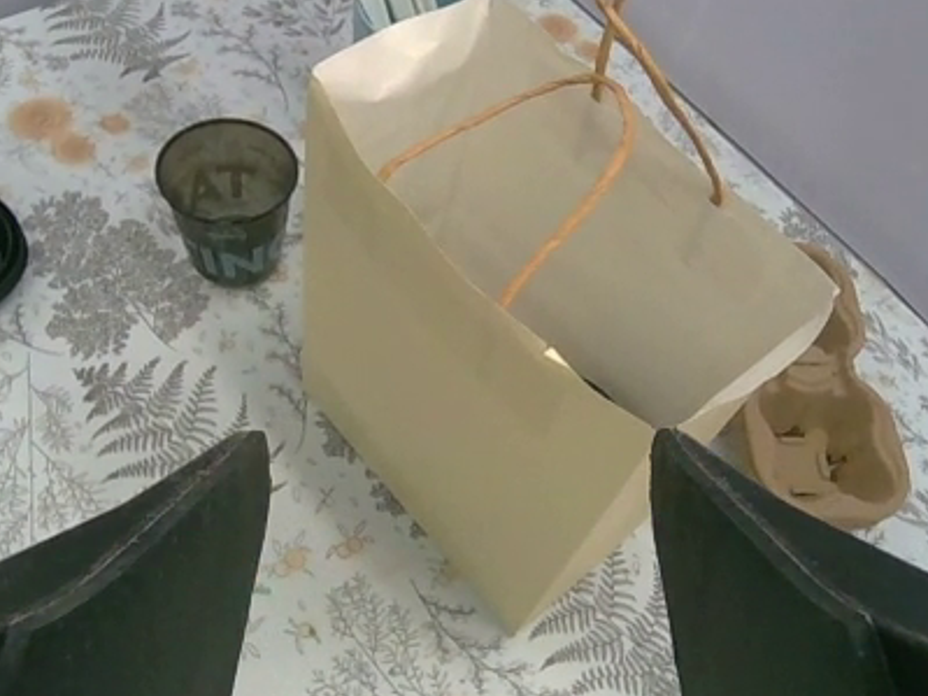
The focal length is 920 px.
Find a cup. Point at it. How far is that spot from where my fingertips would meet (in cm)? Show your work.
Where the fingertips would meet: pixel (457, 454), depth: about 14.9 cm
Cup: pixel (224, 173), depth: about 63.2 cm
Ahead = object depth - fingertip depth = 63.2 - 14.9 = 48.3 cm
Right of the fingertips: about -16.6 cm
Down from the fingertips: about -13.2 cm
Distance = sqrt(ahead^2 + right^2 + down^2) = sqrt(48.3^2 + (-16.6)^2 + (-13.2)^2) = 52.8 cm
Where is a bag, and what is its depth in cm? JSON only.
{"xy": [461, 303], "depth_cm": 35.5}
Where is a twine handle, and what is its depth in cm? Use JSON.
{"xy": [582, 80], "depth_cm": 41.3}
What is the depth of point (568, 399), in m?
0.338
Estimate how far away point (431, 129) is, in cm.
46.2
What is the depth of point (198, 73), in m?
0.746
